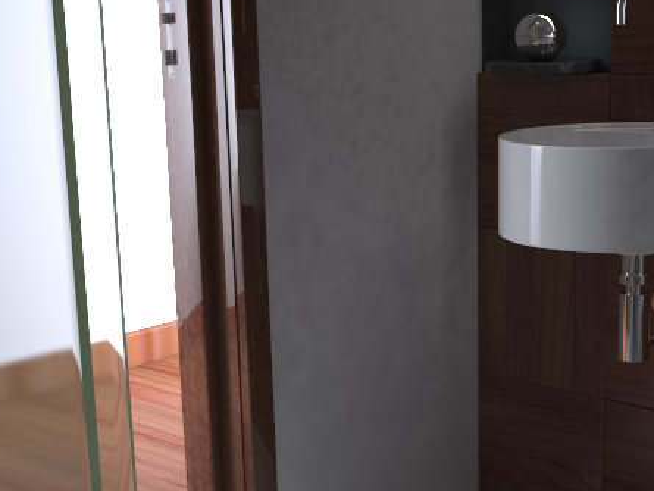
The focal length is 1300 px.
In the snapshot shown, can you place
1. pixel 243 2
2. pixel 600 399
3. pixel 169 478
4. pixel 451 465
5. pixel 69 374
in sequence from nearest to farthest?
pixel 69 374 < pixel 243 2 < pixel 600 399 < pixel 451 465 < pixel 169 478

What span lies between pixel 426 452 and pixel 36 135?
178cm

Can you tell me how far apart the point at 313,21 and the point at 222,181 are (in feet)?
1.09

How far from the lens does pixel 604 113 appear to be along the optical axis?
250 cm

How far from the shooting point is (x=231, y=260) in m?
2.30

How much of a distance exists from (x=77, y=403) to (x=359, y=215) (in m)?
1.39

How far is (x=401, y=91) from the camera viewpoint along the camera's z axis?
2538mm

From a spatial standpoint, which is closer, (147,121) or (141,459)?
(141,459)

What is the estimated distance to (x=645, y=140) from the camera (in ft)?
7.74

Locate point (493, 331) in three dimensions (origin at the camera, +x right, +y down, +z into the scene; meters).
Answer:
(0.35, 0.18, 2.76)

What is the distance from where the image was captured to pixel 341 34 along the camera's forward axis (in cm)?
240

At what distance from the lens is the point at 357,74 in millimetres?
2442

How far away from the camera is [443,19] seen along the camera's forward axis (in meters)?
2.60

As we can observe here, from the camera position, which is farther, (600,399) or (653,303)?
(600,399)

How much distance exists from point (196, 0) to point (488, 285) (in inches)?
35.8

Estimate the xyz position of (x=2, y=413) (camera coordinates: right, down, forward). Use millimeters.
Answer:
(-273, 141, 1079)

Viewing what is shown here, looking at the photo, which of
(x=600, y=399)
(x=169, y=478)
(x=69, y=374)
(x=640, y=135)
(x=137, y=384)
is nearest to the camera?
(x=69, y=374)

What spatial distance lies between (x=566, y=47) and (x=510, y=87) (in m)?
0.15

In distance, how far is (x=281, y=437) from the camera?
2394 millimetres

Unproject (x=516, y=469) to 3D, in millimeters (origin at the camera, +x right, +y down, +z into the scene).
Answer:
(405, 479, 2776)

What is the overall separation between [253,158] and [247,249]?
16 centimetres

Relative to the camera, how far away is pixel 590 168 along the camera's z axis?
6.78 feet

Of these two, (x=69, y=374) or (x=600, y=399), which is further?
(x=600, y=399)
